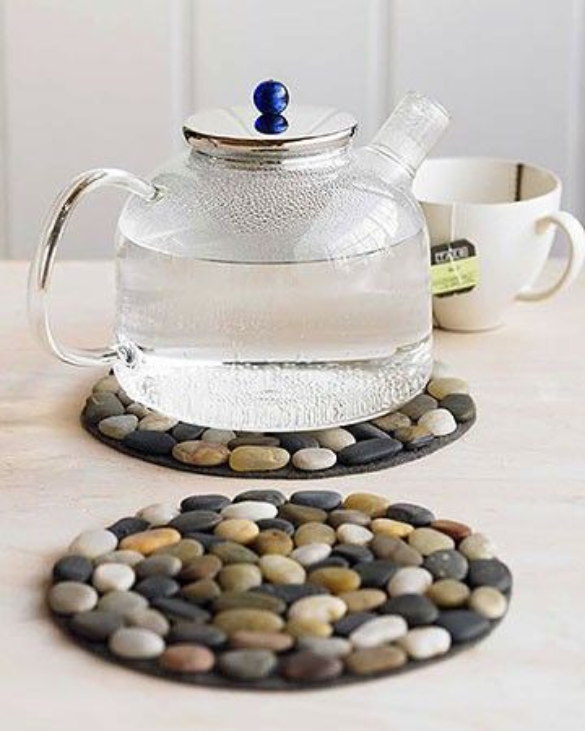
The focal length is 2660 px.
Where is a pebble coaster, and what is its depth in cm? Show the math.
Location: (278, 590)
Edges: (47, 596), (509, 587)
Span in pixels = √((509 - 47)² + (596 - 587)²) = 462 px
True span ≈ 20.2 cm
Depth = focal length · true span / span in pixels = 2660 · 20.2 / 462 = 116.3 cm
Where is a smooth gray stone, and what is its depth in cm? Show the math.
Location: (369, 450)
Edges: (338, 458), (402, 444)
Span in pixels = √((402 - 338)² + (458 - 444)²) = 66 px
True span ≈ 3.2 cm
Depth = focal length · true span / span in pixels = 2660 · 3.2 / 66 = 129.0 cm
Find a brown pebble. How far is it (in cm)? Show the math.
Location: (247, 621)
Edges: (213, 619), (283, 621)
Span in pixels = √((283 - 213)² + (621 - 619)²) = 70 px
True span ≈ 3.0 cm
Depth = focal length · true span / span in pixels = 2660 · 3.0 / 70 = 114.0 cm
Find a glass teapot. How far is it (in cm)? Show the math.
Location: (267, 270)
Edges: (56, 354), (420, 208)
Span in pixels = √((420 - 56)² + (354 - 208)²) = 392 px
True span ≈ 20.2 cm
Depth = focal length · true span / span in pixels = 2660 · 20.2 / 392 = 137.1 cm
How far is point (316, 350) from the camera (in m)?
1.372
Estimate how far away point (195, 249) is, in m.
1.359
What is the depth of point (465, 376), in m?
1.473
